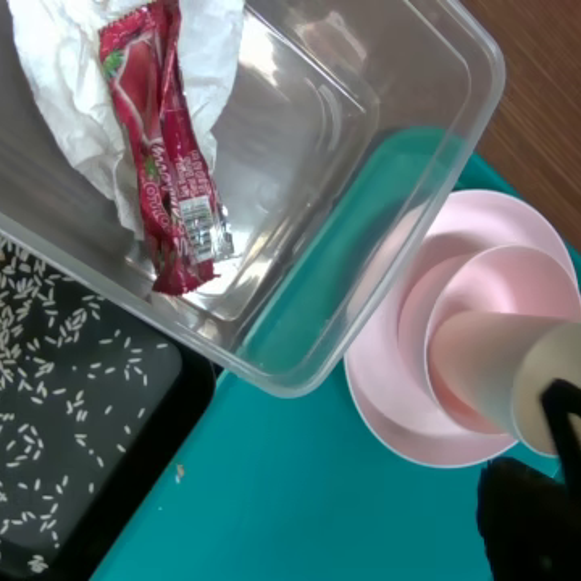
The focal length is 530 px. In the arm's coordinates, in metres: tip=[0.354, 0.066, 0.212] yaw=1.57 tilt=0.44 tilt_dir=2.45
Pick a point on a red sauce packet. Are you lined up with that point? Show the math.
Red sauce packet: at (141, 104)
Going straight down, the gripper lands at: (121, 307)
Offset right in the picture ~ 0.006 m
Offset up in the picture ~ 0.103 m
Picture right, in the arm's axes = (cos(yaw), sin(yaw)) = (cos(1.57), sin(1.57)) = (0.001, 1.000)
Picture up, in the arm's axes = (-sin(yaw), cos(yaw)) = (-1.000, 0.001)
Move = offset right * picture right + offset up * picture up = 0.006 * (0.001, 1.000) + 0.103 * (-1.000, 0.001) = (-0.103, 0.006) m
New position = tip + move = (0.354, 0.066) + (-0.103, 0.006) = (0.251, 0.072) m
Distance to move = sqrt((-0.103)**2 + 0.006**2) = 0.103 m
Lined up (within 0.02 m)? 0.103 >= 0.02, so no
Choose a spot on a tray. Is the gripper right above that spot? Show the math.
Tray: at (296, 502)
Going straight down, the gripper lands at: (121, 307)
Offset right in the picture ~ 0.112 m
Offset up in the picture ~ -0.135 m
Picture right, in the arm's axes = (cos(yaw), sin(yaw)) = (cos(1.57), sin(1.57)) = (0.001, 1.000)
Picture up, in the arm's axes = (-sin(yaw), cos(yaw)) = (-1.000, 0.001)
Move = offset right * picture right + offset up * picture up = 0.112 * (0.001, 1.000) + (-0.135) * (-1.000, 0.001) = (0.135, 0.112) m
New position = tip + move = (0.354, 0.066) + (0.135, 0.112) = (0.489, 0.178) m
Distance to move = sqrt(0.135**2 + 0.112**2) = 0.175 m
Lined up (within 0.02 m)? 0.175 >= 0.02, so no
